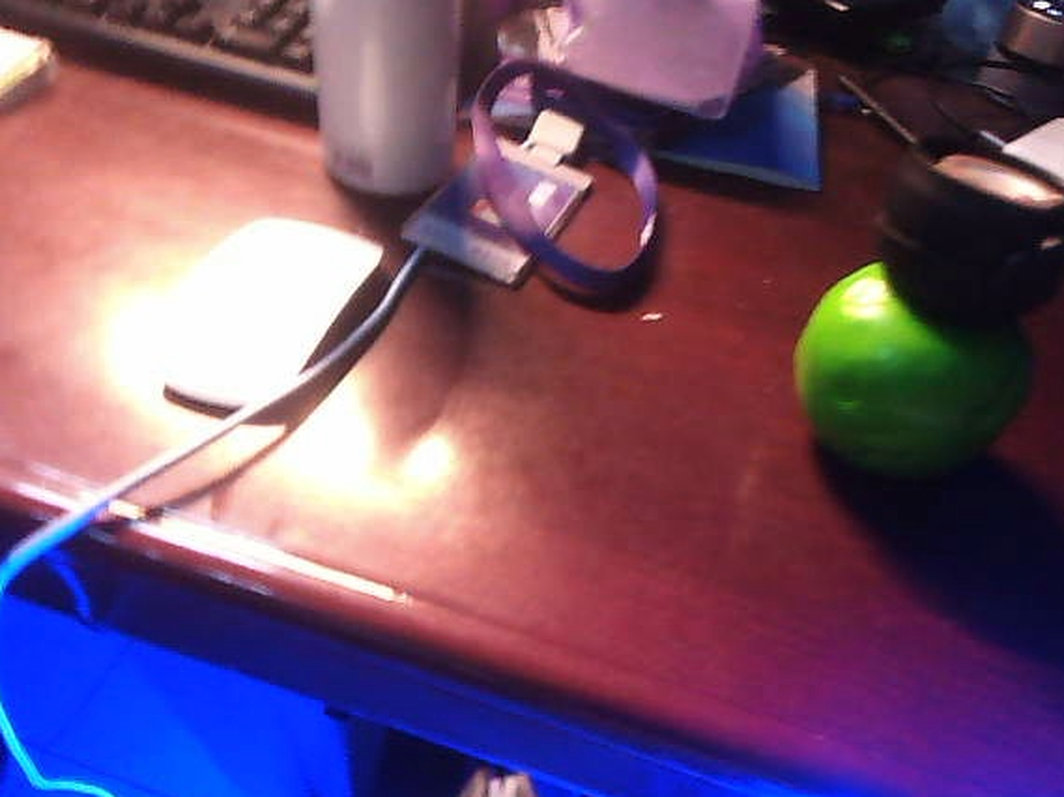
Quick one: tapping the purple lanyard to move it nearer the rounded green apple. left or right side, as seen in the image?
left
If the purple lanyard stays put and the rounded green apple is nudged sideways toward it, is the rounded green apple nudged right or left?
left
